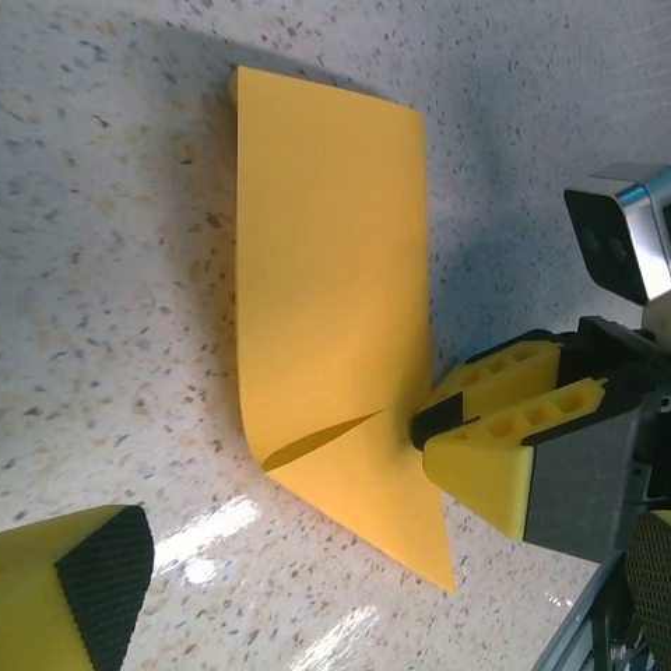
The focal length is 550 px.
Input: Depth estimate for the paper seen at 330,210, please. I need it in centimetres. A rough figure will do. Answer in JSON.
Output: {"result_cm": 17}
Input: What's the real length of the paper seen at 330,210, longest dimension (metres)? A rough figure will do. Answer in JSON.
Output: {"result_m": 0.14}
